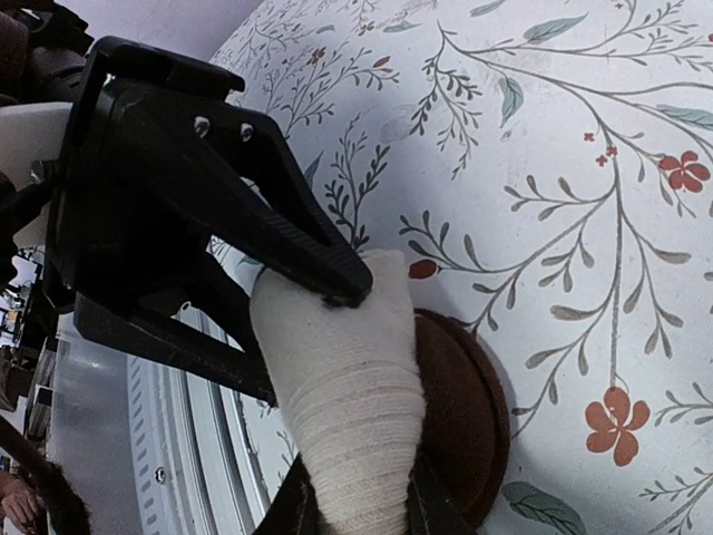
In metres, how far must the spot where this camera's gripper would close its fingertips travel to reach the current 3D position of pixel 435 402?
0.025

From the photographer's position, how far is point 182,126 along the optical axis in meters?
0.083

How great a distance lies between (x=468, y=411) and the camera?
9.3 centimetres

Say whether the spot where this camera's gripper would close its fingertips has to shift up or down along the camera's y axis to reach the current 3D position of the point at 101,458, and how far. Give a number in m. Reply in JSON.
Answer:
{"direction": "down", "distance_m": 0.112}

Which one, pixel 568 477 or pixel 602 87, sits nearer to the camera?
pixel 568 477

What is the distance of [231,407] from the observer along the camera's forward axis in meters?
0.162

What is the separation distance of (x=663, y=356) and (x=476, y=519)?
0.209 ft

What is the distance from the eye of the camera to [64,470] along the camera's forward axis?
0.317m

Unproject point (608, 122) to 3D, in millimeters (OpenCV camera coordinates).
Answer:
(82, -47, 99)

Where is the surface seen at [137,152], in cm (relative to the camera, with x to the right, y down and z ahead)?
(-5.5, -2.8, 8.2)

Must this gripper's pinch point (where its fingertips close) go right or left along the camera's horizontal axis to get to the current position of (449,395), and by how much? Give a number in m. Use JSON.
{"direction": "right", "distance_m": 0.024}

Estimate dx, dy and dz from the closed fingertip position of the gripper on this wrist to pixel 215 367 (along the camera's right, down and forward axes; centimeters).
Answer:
(-4.4, -2.1, 1.3)

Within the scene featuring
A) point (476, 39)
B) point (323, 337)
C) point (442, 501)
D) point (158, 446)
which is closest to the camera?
point (442, 501)

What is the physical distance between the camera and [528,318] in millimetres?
98

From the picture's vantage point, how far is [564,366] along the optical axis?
86 mm

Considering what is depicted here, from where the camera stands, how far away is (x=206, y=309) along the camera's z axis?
14.5 cm

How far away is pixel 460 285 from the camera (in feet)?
0.378

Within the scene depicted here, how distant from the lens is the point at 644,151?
0.293ft

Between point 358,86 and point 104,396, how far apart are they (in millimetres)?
325

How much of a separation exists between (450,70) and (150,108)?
0.130 m

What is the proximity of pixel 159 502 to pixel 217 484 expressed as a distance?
0.065 meters

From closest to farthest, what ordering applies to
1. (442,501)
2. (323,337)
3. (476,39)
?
(442,501)
(323,337)
(476,39)

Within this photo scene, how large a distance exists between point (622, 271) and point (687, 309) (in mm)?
21

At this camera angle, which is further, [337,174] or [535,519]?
[337,174]

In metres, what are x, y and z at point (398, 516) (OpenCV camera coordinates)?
(0.008, 0.052, 0.066)

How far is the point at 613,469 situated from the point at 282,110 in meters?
0.261

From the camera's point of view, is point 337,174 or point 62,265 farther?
point 337,174
